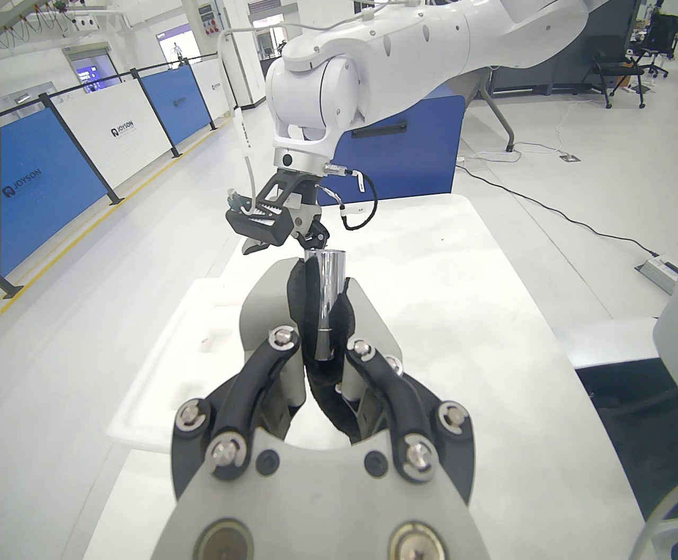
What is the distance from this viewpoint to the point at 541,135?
2.28 metres

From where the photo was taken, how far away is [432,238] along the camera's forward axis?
54.8cm

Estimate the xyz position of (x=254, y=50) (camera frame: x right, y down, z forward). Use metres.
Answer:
(-1.459, -4.909, 5.016)

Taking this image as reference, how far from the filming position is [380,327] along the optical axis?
3.96 inches

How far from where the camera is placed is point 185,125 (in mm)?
3964

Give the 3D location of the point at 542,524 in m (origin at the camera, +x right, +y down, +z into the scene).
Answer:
(0.212, 0.231, 0.215)

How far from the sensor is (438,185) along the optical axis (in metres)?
0.71

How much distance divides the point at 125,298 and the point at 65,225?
1.66 metres

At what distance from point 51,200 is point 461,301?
3.42 metres

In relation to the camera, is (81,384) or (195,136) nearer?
(81,384)

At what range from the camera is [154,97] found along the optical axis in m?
3.34

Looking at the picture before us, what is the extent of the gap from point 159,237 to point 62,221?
1.26 m

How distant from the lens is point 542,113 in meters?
2.71

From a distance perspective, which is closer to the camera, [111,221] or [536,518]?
[536,518]

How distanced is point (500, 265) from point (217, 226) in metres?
1.98

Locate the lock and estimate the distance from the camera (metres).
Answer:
(326, 287), 0.118 metres

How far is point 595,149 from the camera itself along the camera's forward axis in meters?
1.95

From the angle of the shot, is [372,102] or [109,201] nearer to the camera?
[372,102]
